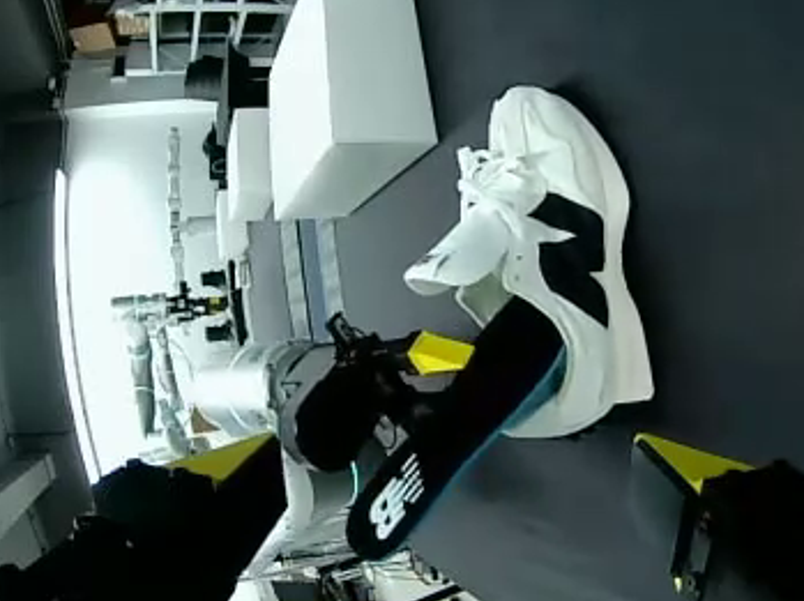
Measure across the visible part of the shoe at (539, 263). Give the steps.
Actual size ≈ 24.4 cm
Edges: (463, 150), (632, 400)
Size in pixels = sqrt((632 - 463)^2 + (400 - 150)^2) = 302 px
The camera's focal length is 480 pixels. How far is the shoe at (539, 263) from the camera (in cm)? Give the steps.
Depth = focal length * actual size / size in pixels = 480 * 24.4 / 302 = 38.8 cm
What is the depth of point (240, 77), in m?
3.054
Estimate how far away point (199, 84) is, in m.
3.922
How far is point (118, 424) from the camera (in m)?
3.690
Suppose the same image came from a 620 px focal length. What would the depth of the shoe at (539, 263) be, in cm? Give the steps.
Depth = focal length * actual size / size in pixels = 620 * 24.4 / 302 = 50.1 cm
